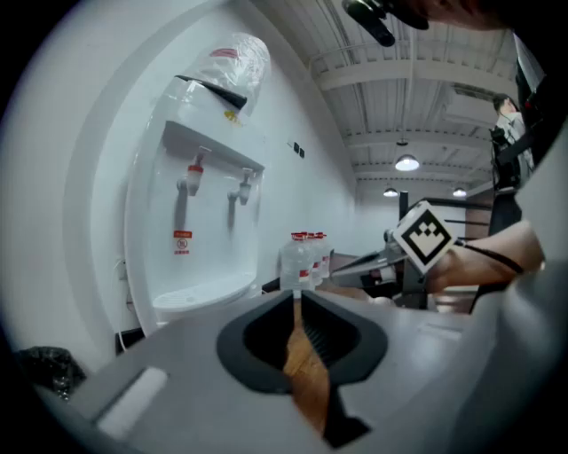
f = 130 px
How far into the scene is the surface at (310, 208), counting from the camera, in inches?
60.0 in

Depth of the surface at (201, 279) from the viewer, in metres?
0.232 m

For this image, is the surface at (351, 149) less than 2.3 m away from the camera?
no

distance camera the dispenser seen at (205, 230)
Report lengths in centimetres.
24.0 cm

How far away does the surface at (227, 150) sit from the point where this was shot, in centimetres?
23.5 cm

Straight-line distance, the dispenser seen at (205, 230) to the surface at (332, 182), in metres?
2.228 m

